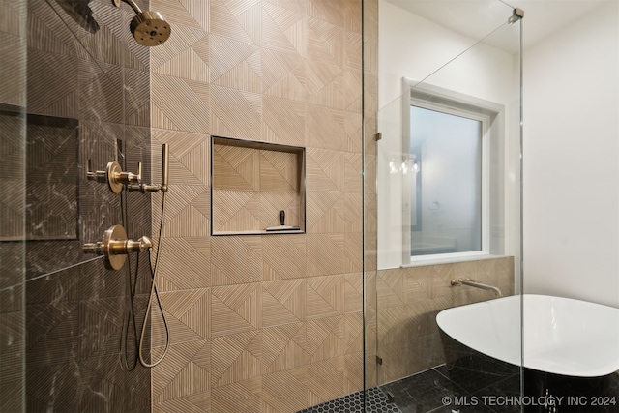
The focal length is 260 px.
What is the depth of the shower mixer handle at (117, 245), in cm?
72.6
